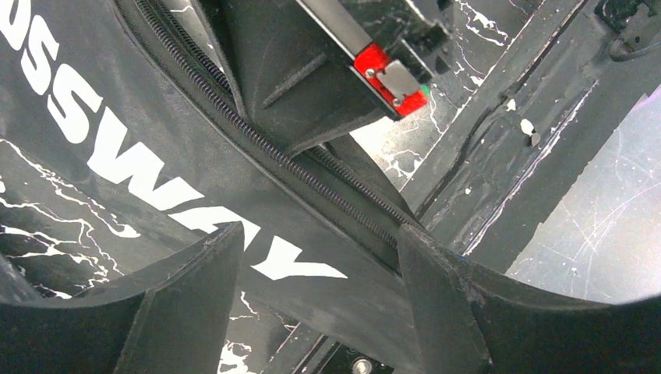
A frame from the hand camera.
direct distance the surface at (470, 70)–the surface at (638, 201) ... 10.2 in
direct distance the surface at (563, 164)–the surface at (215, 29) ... 15.2 in
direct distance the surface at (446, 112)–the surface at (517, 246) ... 6.6 in
